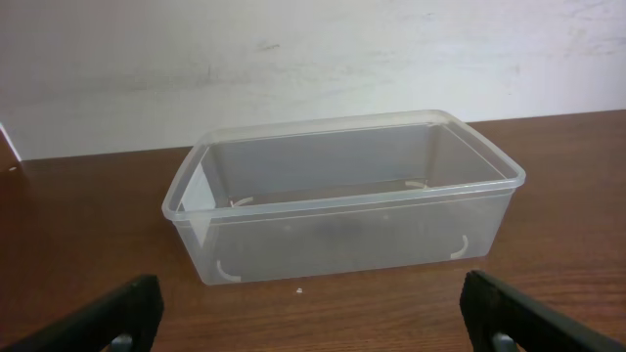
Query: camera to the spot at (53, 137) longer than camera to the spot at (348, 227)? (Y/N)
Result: Y
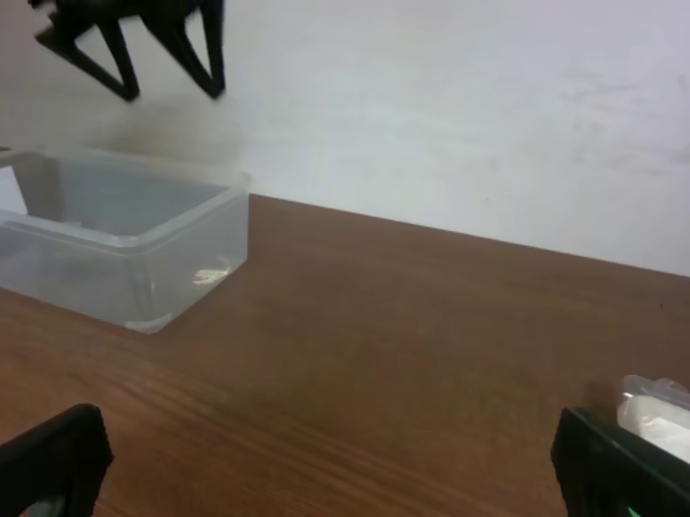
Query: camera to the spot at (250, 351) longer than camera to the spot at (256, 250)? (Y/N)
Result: N
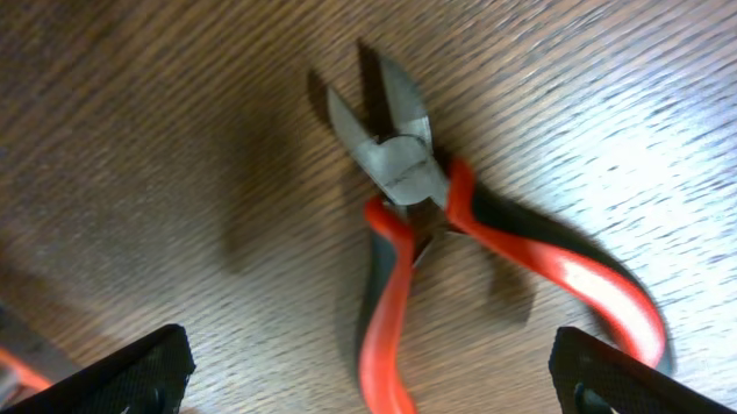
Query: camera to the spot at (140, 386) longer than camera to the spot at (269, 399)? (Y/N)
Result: N
